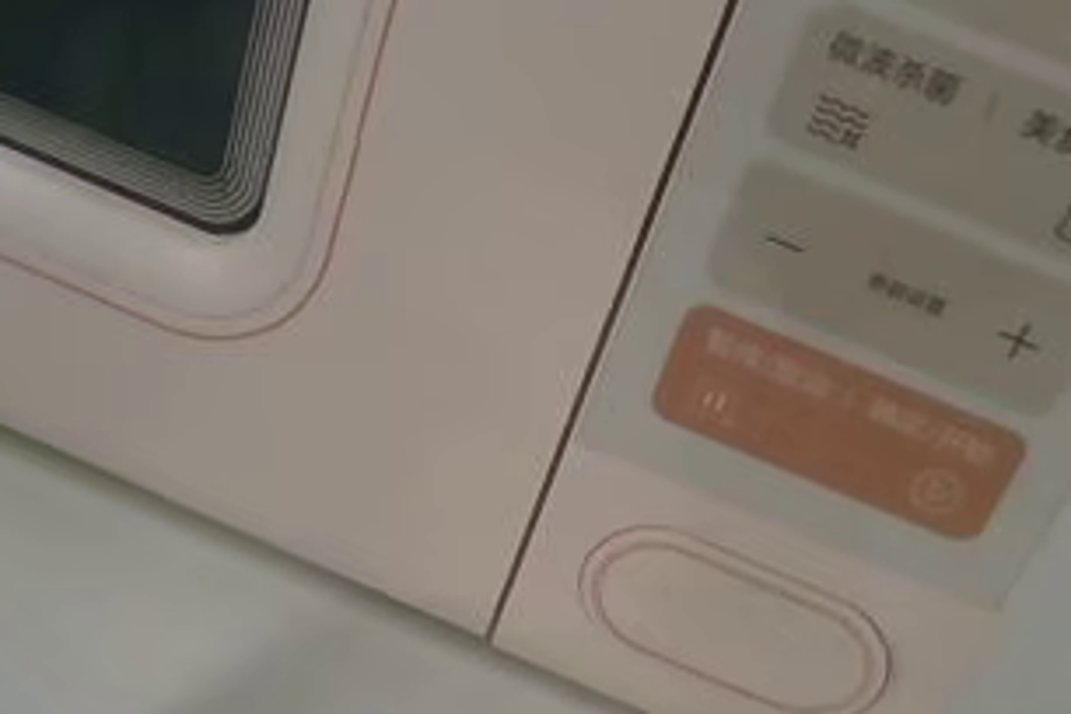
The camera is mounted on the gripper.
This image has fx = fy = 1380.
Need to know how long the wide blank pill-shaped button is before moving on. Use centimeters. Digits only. 5.8
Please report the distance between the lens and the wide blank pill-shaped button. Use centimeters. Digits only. 24.9
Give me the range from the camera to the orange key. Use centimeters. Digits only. 22.7
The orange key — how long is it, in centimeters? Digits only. 5.9
